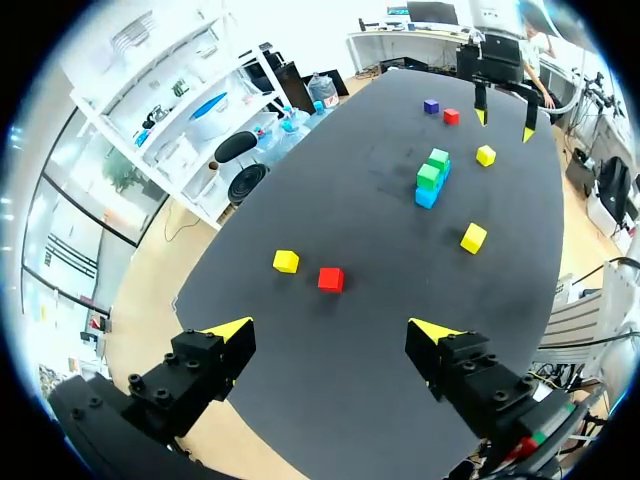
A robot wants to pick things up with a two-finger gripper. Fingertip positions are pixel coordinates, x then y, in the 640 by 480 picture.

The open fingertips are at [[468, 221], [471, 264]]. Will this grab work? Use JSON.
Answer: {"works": true}

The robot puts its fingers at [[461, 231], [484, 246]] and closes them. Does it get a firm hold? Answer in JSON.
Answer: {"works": true}

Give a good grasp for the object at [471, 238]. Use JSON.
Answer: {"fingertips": [[458, 233], [484, 250]]}

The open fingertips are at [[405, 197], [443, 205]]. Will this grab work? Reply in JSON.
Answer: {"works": false, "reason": "misses"}

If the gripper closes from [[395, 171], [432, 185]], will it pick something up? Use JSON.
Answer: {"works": false, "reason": "finger_hits_object"}

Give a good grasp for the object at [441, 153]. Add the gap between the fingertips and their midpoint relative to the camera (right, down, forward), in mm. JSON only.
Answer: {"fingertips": [[413, 168], [453, 183]], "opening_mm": 79, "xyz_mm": [182, -121, 325]}

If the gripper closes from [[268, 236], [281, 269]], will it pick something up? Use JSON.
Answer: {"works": false, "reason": "finger_hits_object"}

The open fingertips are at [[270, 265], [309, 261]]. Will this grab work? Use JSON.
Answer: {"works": true}

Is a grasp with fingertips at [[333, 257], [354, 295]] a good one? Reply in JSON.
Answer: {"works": false, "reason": "slips"}

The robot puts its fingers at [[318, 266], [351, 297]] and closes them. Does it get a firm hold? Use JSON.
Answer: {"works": true}

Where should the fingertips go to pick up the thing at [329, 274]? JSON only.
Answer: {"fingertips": [[318, 280], [349, 281]]}

